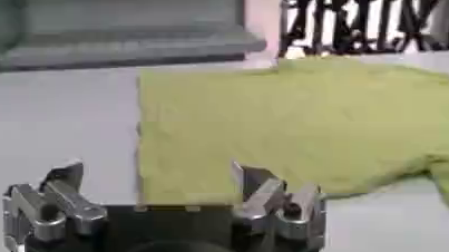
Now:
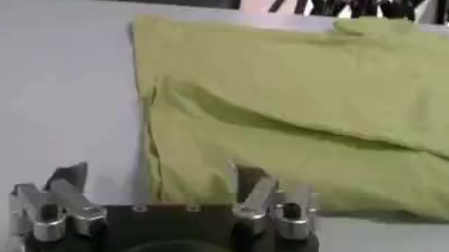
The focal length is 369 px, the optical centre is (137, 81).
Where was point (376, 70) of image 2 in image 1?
[294, 84]
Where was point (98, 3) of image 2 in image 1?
[120, 69]
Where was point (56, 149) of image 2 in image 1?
[97, 130]
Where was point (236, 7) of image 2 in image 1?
hidden
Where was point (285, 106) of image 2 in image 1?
[225, 105]
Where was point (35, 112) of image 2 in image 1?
[85, 119]
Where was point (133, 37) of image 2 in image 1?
[140, 83]
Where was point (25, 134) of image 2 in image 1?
[81, 126]
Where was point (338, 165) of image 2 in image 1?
[244, 125]
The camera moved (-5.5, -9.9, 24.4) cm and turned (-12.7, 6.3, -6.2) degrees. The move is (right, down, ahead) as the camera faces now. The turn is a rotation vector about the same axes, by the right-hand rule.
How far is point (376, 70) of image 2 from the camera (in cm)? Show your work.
In image 1: (294, 84)
Lens distortion: small
Without the rotation = (294, 84) rotated by (12.7, -6.3, 6.2) degrees = (253, 17)
Disparity in x = 253 - 376 = -123 px
Pixels from centre = 253 - 137 = 116 px
Depth = (focal length · move right - pixels from centre · move ahead) / disparity = (369 · (-5.5) - 116 · 24.4) / (-123) = (-2029.5 - 2830.4) / (-123) = -4859.9 / (-123) = 39.5 cm
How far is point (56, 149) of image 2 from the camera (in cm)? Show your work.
In image 1: (97, 130)
Lens distortion: small
Without the rotation = (97, 130) rotated by (12.7, -6.3, 6.2) degrees = (55, 41)
Disparity in y = 41 - 149 = -108 px
Pixels from centre = 41 - 81 = -40 px
Depth = (focal length · move down - pixels from centre · move ahead) / disparity = (369 · (-9.9) - (-40) · 24.4) / (-108) = (-3653.1 - (-976)) / (-108) = -2677.1 / (-108) = 24.8 cm
